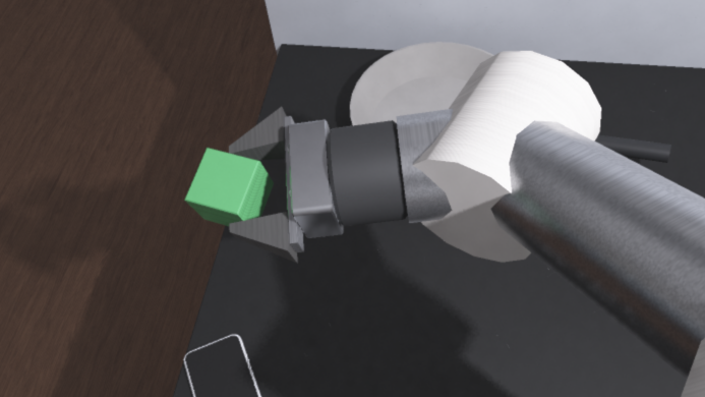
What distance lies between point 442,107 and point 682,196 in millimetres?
606

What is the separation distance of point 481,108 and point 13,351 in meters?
1.653

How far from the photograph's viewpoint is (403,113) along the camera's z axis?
2.983 ft

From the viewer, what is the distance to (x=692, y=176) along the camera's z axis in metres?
0.822

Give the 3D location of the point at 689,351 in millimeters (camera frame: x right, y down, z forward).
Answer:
(148, 67, 282)

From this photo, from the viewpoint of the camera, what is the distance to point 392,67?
0.926 meters

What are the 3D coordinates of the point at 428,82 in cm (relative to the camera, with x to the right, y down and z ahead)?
(11.1, -16.8, 93.9)

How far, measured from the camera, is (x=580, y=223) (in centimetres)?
33.9

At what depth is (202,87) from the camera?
216.9 centimetres

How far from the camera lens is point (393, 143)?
1.414 ft

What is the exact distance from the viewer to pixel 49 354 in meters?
1.657

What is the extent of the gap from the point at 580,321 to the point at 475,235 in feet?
1.135

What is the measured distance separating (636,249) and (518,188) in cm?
8.9

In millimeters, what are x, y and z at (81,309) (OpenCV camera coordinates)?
(-737, 303, 1725)

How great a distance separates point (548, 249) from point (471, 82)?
5.82 inches

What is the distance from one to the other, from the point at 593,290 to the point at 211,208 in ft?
0.844

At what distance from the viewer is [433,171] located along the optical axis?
414 millimetres

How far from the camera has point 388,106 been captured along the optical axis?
3.014 ft
